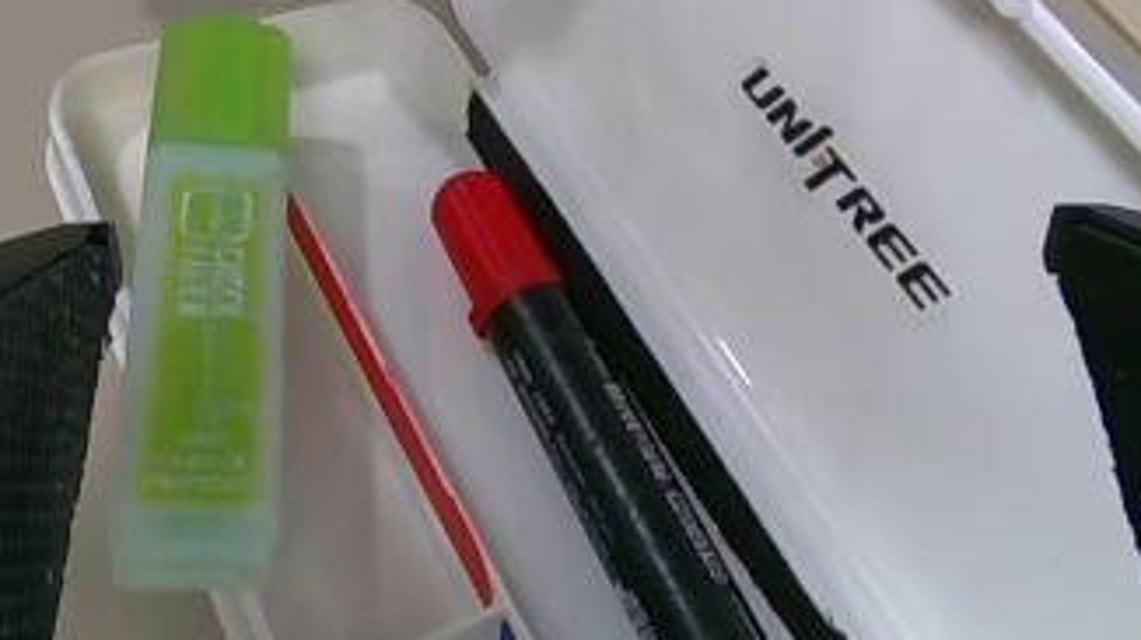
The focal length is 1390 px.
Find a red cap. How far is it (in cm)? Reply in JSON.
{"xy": [481, 225], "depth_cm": 26.3}
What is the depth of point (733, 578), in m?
0.226
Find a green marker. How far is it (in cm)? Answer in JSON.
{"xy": [201, 470], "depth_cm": 20.0}
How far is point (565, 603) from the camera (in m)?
0.230
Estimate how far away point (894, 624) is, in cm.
21.9
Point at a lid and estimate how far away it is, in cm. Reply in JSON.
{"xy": [792, 103], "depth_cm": 23.7}
